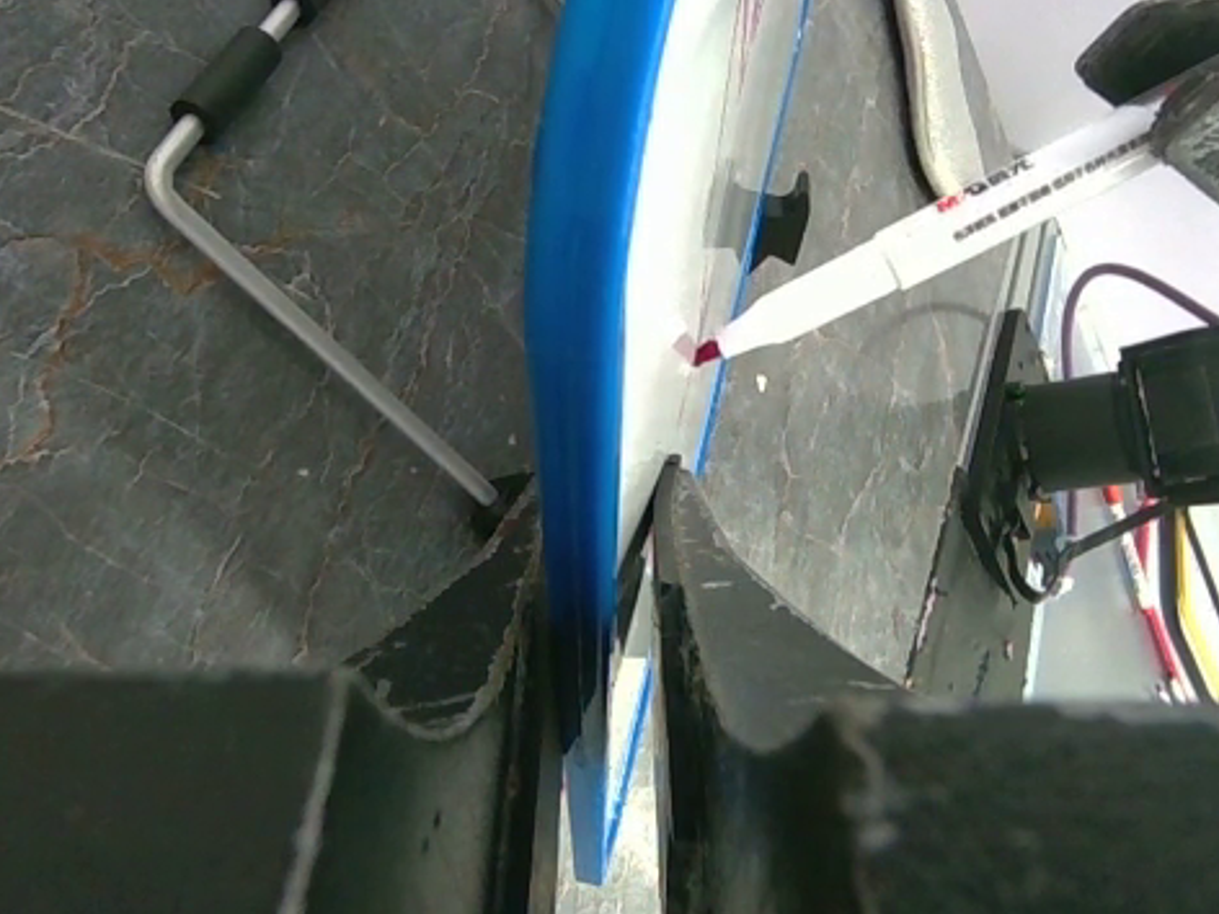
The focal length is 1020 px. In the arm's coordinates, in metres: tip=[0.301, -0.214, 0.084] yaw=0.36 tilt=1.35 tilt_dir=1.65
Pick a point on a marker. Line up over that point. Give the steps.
Marker: at (943, 218)
Spot straight below the gripper: (293, 555)
Error right in the image ~ 0.026 m
Error up in the image ~ 0.040 m
Image right, in the arm's axes = (cos(yaw), sin(yaw)) = (cos(0.36), sin(0.36)) = (0.936, 0.352)
Image up, in the arm's axes = (-sin(yaw), cos(yaw)) = (-0.352, 0.936)
Move = error right * image right + error up * image up = 0.026 * (0.936, 0.352) + 0.040 * (-0.352, 0.936) = (0.010, 0.047) m
New position = tip + move = (0.301, -0.214) + (0.010, 0.047) = (0.311, -0.167) m
Length of the move = sqrt(0.010**2 + 0.047**2) = 0.048 m
Lined up already (within 0.02 m)? 0.048 >= 0.02, so no
